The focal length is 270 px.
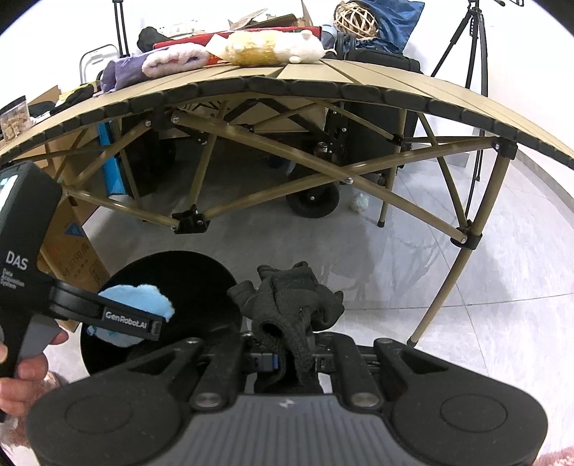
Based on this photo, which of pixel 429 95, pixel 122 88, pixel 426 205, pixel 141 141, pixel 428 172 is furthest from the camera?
pixel 428 172

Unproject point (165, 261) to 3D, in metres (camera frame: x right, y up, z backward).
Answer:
(-0.178, -0.004, -0.361)

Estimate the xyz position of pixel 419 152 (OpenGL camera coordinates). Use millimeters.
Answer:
(150, 120, -260)

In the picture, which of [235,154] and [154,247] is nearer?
[154,247]

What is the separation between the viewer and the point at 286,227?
83.5 centimetres

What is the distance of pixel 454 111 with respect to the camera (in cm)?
14.1

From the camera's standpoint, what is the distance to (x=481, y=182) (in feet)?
3.69

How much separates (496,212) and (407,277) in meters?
0.74

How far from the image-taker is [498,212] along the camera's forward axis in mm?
943

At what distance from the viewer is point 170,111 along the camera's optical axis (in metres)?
0.23

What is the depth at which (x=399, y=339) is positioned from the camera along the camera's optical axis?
1.818 ft

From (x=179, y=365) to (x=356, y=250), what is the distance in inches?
28.78

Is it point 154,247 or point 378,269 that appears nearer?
point 378,269

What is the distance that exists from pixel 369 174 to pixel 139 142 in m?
0.89

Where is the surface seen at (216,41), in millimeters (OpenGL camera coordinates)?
(-110, 335, -299)

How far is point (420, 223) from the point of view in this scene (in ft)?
2.82

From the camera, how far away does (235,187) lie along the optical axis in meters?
1.02

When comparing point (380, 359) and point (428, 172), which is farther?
point (428, 172)

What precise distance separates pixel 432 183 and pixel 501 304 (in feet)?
2.23

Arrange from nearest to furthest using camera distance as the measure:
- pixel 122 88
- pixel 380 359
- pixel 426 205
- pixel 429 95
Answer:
pixel 380 359, pixel 429 95, pixel 122 88, pixel 426 205

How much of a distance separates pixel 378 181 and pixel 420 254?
390 mm

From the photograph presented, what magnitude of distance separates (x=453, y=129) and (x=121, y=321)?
158.0 centimetres

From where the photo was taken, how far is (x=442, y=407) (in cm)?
4.8
